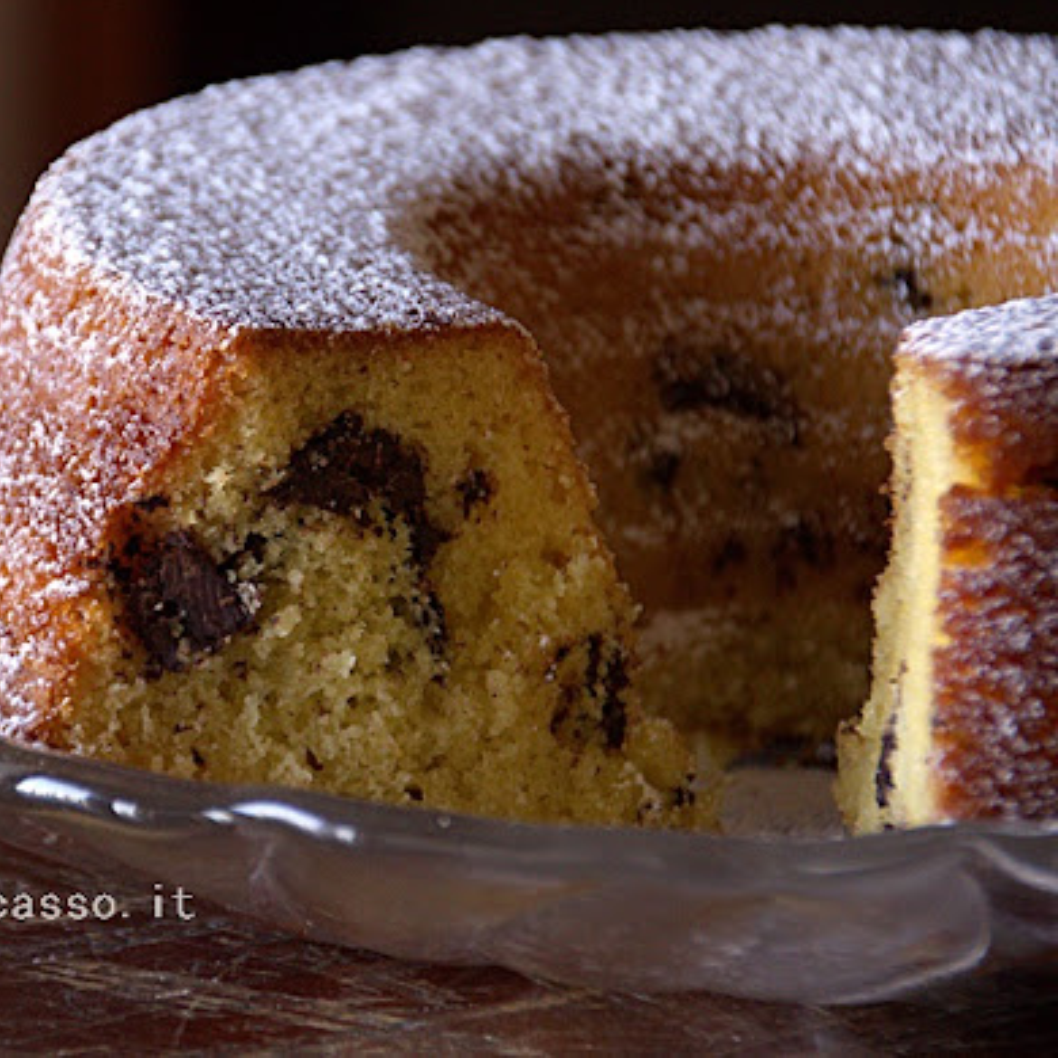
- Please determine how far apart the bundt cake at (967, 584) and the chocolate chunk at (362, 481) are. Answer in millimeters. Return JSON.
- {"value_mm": 94}
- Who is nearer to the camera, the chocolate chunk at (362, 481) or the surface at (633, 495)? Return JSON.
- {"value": "chocolate chunk at (362, 481)"}
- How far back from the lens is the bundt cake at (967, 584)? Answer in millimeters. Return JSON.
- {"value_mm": 528}
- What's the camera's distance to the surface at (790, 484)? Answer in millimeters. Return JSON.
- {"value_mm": 677}
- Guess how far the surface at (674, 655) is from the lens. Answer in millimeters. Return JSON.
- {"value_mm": 684}
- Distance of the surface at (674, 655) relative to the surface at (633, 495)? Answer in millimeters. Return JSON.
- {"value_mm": 33}
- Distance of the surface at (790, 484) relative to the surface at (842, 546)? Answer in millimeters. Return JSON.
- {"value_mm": 15}
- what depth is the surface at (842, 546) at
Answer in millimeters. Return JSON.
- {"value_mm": 681}
